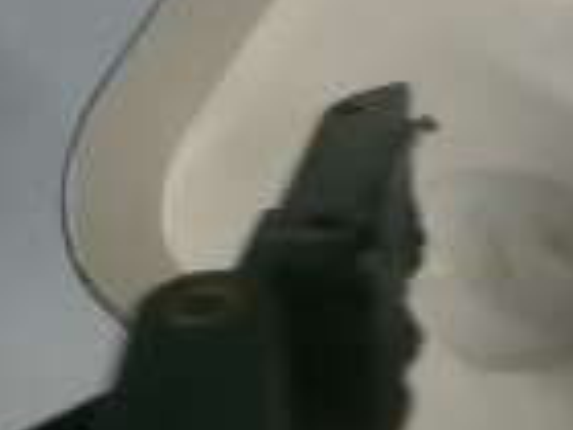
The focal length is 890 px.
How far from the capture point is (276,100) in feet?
0.57

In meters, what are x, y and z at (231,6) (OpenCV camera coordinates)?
(-0.010, -0.041, 0.175)

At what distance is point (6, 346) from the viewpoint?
19.3 cm

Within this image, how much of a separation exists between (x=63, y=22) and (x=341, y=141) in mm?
140

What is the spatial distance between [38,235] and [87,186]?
0.03 metres

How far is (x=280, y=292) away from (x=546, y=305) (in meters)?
0.07

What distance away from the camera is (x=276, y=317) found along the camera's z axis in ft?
0.24

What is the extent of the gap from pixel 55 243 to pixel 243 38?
57 mm

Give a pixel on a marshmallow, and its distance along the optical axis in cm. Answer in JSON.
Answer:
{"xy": [505, 288], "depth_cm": 13.6}

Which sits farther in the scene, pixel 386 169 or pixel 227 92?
pixel 227 92

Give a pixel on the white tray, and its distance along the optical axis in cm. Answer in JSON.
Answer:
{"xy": [214, 34], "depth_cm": 17.6}

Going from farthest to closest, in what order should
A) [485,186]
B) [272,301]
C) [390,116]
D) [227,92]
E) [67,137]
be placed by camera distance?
[67,137]
[227,92]
[485,186]
[390,116]
[272,301]

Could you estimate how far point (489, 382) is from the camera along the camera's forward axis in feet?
0.44

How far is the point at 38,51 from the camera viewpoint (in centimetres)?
21.7

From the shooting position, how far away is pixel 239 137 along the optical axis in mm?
175

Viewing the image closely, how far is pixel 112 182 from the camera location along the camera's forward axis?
0.567 feet

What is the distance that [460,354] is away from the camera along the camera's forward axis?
137 millimetres

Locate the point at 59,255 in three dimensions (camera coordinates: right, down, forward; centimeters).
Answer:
(-4.4, 0.7, 19.3)

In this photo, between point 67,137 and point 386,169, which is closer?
point 386,169
